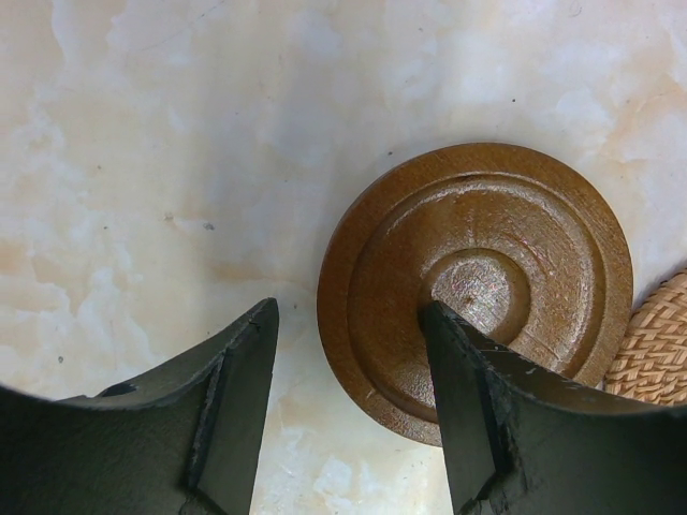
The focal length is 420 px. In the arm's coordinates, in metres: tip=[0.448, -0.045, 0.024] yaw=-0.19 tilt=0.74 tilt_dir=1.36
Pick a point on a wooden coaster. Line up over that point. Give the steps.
Wooden coaster: pixel (492, 230)
Spot straight below the gripper: (351, 312)
Error right in the picture ≈ 0.048 m
Error up in the picture ≈ 0.029 m
Picture right, in the arm's axes = (cos(yaw), sin(yaw)) = (cos(-0.19), sin(-0.19)) = (0.982, -0.189)
Picture up, in the arm's axes = (-sin(yaw), cos(yaw)) = (0.189, 0.982)
Move = error right · picture right + error up · picture up = 0.048 · (0.982, -0.189) + 0.029 · (0.189, 0.982) = (0.053, 0.019) m
Target = tip + move = (0.448, -0.045) + (0.053, 0.019) = (0.501, -0.026) m
Length of the move = √(0.053² + 0.019²) = 0.056 m
Lined up to begin with (within 0.02 m)? 0.056 ≥ 0.02, so no
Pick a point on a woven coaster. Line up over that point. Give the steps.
Woven coaster: pixel (647, 372)
Spot straight below the gripper: (351, 312)
Error right in the picture ≈ 0.111 m
Error up in the picture ≈ -0.026 m
Picture right, in the arm's axes = (cos(yaw), sin(yaw)) = (cos(-0.19), sin(-0.19)) = (0.982, -0.189)
Picture up, in the arm's axes = (-sin(yaw), cos(yaw)) = (0.189, 0.982)
Move = error right · picture right + error up · picture up = 0.111 · (0.982, -0.189) + (-0.026) · (0.189, 0.982) = (0.104, -0.047) m
Target = tip + move = (0.448, -0.045) + (0.104, -0.047) = (0.552, -0.092) m
Length of the move = √(0.104² + (-0.047)²) = 0.114 m
Lined up to begin with (within 0.02 m)? 0.114 ≥ 0.02, so no
